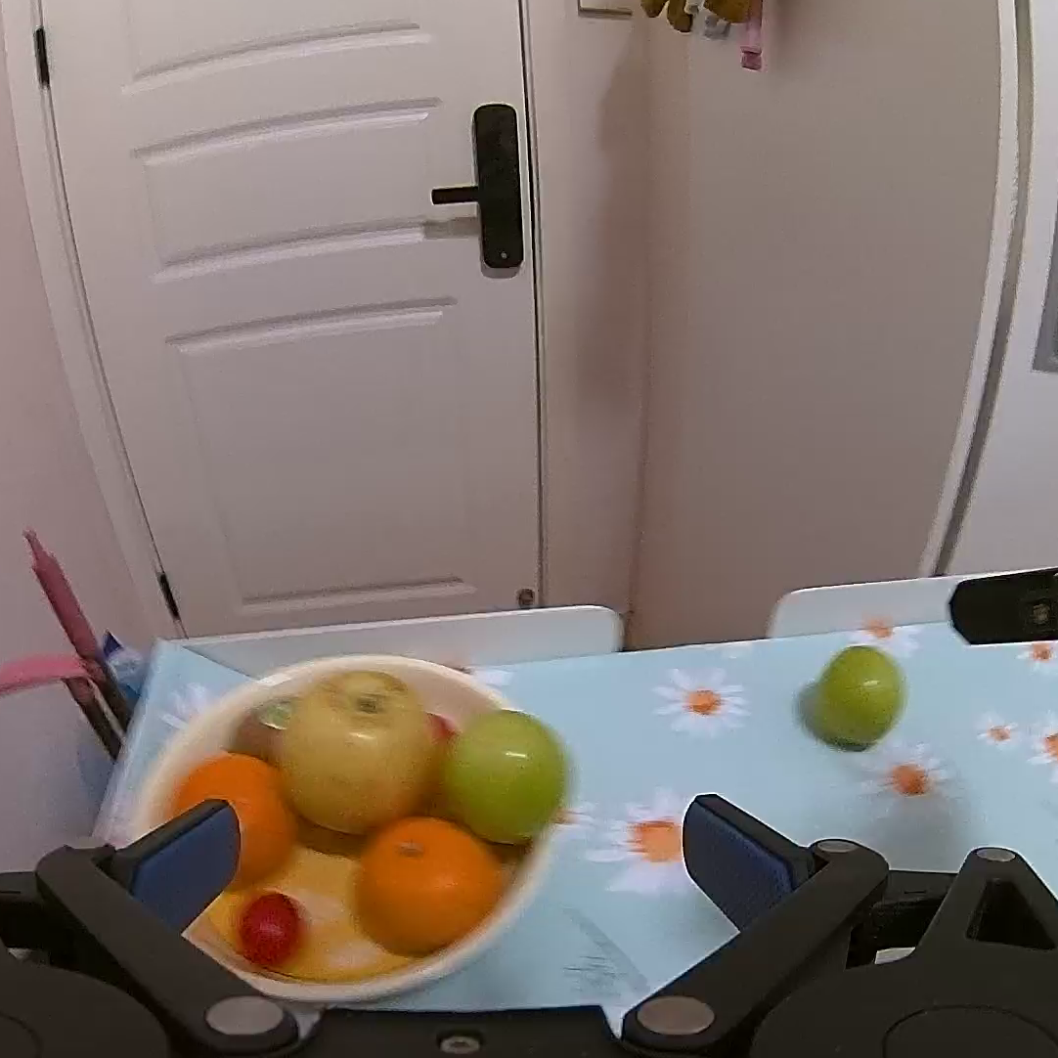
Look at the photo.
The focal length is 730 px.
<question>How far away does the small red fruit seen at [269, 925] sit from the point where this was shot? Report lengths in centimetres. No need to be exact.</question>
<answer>Approx. 27 centimetres</answer>
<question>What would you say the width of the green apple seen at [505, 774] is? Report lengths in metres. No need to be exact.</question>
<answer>Approx. 0.05 metres</answer>
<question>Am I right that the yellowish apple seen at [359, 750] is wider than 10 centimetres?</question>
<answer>No</answer>
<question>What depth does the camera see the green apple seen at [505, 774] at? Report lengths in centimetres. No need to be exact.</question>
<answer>Approx. 28 centimetres</answer>
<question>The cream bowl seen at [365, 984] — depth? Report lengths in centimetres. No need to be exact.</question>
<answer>Approx. 25 centimetres</answer>
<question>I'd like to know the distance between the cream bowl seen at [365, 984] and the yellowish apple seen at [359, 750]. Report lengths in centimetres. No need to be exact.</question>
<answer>Approx. 9 centimetres</answer>
